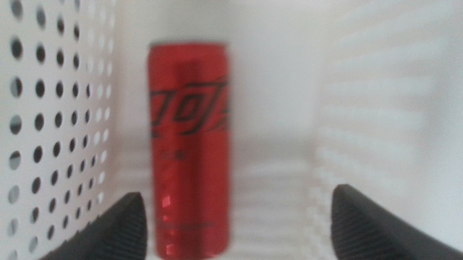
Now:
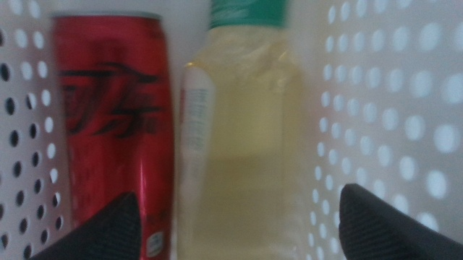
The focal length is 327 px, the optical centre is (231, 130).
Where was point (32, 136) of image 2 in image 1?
[95, 143]
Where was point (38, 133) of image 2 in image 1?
[98, 141]
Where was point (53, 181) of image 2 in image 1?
[100, 182]
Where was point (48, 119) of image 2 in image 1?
[106, 131]
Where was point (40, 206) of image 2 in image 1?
[89, 202]
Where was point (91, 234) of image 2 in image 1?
on the gripper
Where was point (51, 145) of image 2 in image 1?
[104, 151]
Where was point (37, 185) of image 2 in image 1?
[89, 184]
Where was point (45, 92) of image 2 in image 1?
[107, 108]
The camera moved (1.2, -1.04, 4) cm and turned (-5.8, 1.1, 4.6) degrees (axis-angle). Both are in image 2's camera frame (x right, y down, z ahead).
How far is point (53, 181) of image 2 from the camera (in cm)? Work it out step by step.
In image 1: (100, 182)
Lens distortion: small
With the camera's turn undone = (100, 182) rotated by (5.8, -1.1, -4.6) degrees = (98, 159)
Disparity in x = 98 − 53 = 45 px
Pixels from centre = 98 − 231 = -133 px
Depth = (focal length × move right − pixels from centre × move ahead) ÷ disparity = (327 × 1.2 − (-133) × 4) ÷ 45 = (392.4 − (-532)) ÷ 45 = 924.4 ÷ 45 = 20.5 cm
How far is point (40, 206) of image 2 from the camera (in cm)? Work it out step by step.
In image 1: (89, 202)
Lens distortion: small
With the camera's turn undone = (89, 202) rotated by (5.8, -1.1, -4.6) degrees = (89, 180)
Disparity in x = 89 − 40 = 49 px
Pixels from centre = 89 − 231 = -142 px
Depth = (focal length × move right − pixels from centre × move ahead) ÷ disparity = (327 × 1.2 − (-142) × 4) ÷ 49 = (392.4 − (-568)) ÷ 49 = 960.4 ÷ 49 = 19.6 cm
